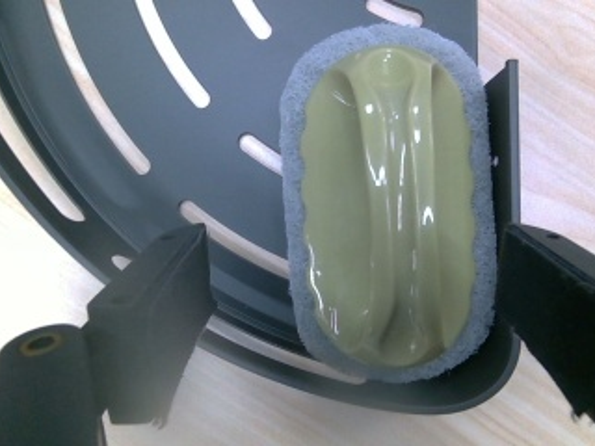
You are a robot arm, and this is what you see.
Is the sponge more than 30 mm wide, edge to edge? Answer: yep
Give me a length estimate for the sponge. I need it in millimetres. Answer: 135 mm
